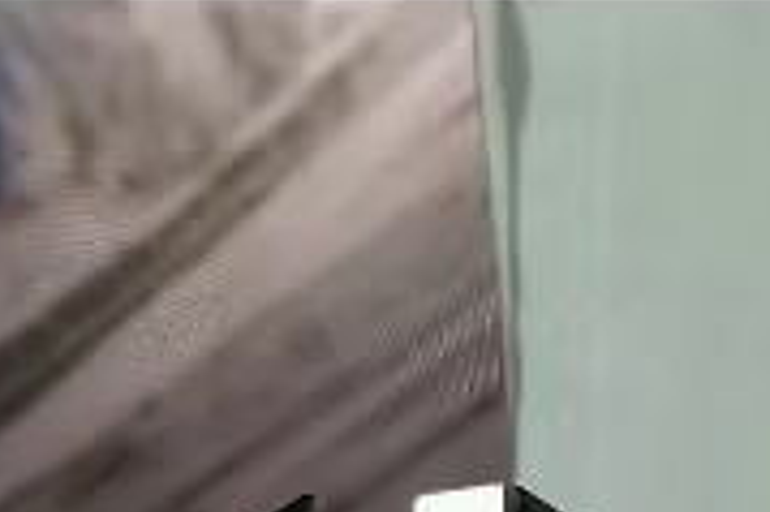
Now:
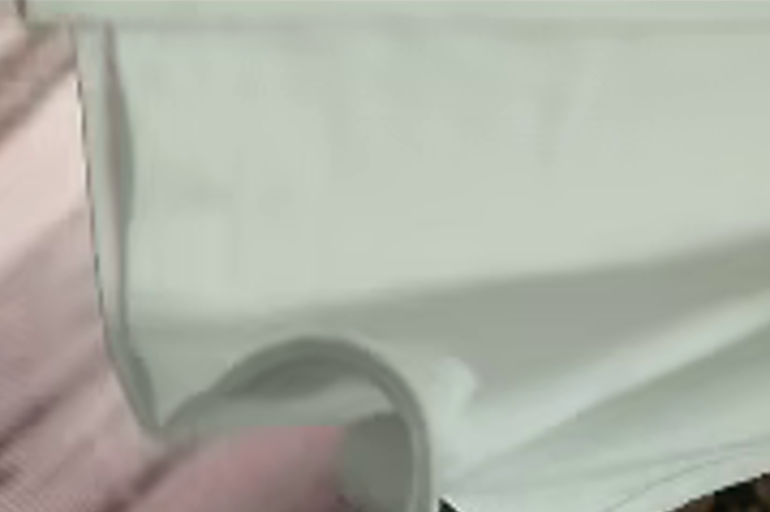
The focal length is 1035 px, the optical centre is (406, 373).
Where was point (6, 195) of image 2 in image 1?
[190, 281]
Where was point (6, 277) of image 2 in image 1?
[195, 352]
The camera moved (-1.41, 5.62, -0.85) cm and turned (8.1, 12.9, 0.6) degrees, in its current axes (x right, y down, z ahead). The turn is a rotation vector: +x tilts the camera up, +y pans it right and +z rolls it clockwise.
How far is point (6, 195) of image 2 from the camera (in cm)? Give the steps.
Match in image 1: (190, 281)
Lens distortion: small
Corrected for the turn = (190, 281) rotated by (-8.1, -12.9, -0.6) degrees = (-69, 431)
Disparity in y = 431 - 195 = 236 px
Pixels from centre = 431 - 373 = 58 px
Depth = (focal length × move down - pixels from centre × move ahead) / disparity = (1035 × 5.62 - 58 × (-0.85)) / 236 = (5816.7 - (-49.3)) / 236 = 5866 / 236 = 24.9 cm
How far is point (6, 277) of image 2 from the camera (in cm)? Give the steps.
Match in image 1: (195, 352)
Lens distortion: small
Corrected for the turn = (195, 352) rotated by (-8.1, -12.9, -0.6) degrees = (-67, 507)
Disparity in y = 507 - 277 = 230 px
Pixels from centre = 507 - 373 = 134 px
Depth = (focal length × move down - pixels from centre × move ahead) / disparity = (1035 × 5.62 - 134 × (-0.85)) / 230 = (5816.7 - (-113.9)) / 230 = 5930.6 / 230 = 25.8 cm
